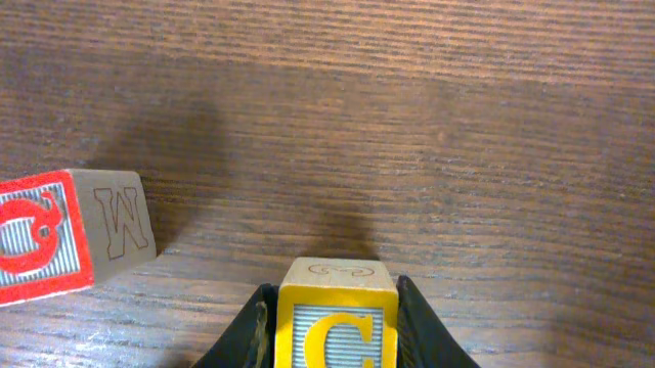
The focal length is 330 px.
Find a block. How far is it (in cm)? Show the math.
Position in the image: (338, 302)
Edge pixels: (277, 312), (396, 316)
Apparent span = √((396 - 277)² + (316 - 312)²) = 119 px
Actual span ≈ 2.9 cm
Distance = focal length · actual span / apparent span = 330 · 2.9 / 119 = 8.0 cm
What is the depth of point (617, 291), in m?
0.11
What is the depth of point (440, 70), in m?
0.11
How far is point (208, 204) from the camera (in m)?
0.12
